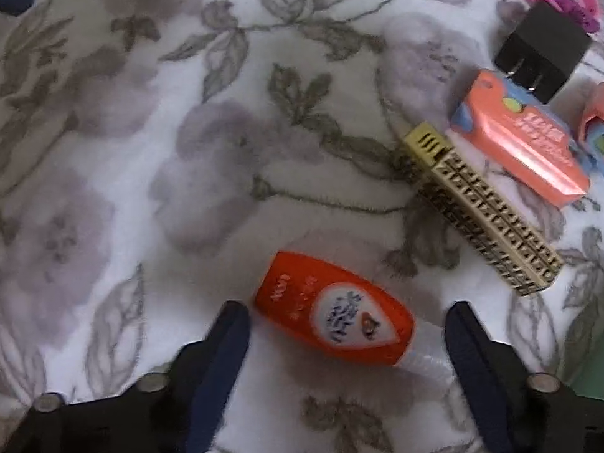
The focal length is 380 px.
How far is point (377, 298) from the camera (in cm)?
11.9
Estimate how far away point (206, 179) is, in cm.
14.7
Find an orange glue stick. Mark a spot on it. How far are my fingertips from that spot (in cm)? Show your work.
Where the fingertips would meet: at (346, 312), depth ~ 12.9 cm
Orange glue stick: at (327, 306), depth ~ 11.7 cm
Forward = object depth - fingertip depth = 11.7 - 12.9 = -1.2 cm
Right of the fingertips ~ -0.6 cm
Down from the fingertips ~ -0.6 cm
Distance = sqrt(forward**2 + right**2 + down**2) = sqrt((-1.2)**2 + (-0.6)**2 + (-0.6)**2) = 1.5 cm
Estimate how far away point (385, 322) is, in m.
0.12
